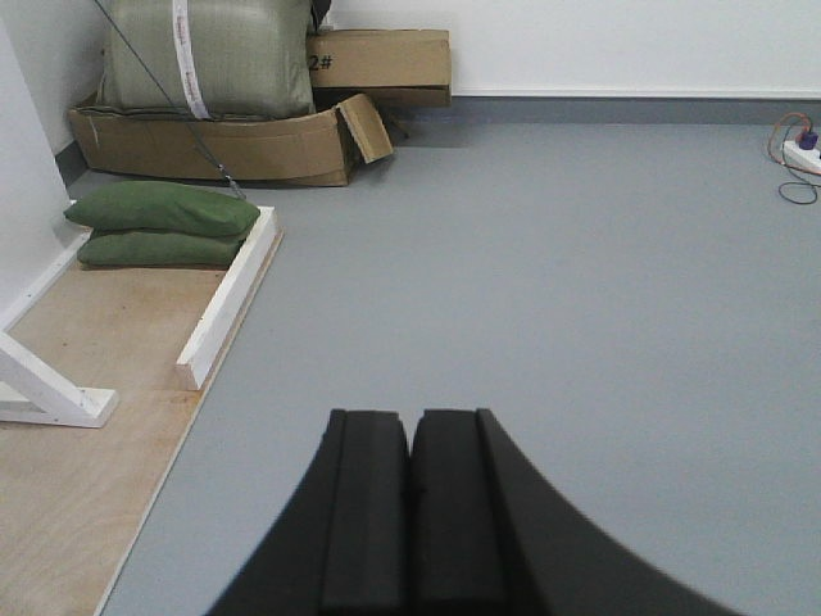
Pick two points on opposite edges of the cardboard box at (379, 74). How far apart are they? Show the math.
Real span ≈ 26.3 cm
Endpoints: (379, 30), (379, 102)
Span in pixels = 102 - 30 = 72 px
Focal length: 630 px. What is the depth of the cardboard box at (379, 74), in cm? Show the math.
Depth = focal length × real span / span in pixels = 630 × 26.3 / 72 = 230.1 cm
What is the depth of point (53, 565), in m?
1.051
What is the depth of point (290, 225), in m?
1.942
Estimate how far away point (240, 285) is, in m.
1.581
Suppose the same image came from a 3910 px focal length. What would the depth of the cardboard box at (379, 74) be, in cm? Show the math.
Depth = focal length × real span / span in pixels = 3910 × 26.3 / 72 = 1428.2 cm
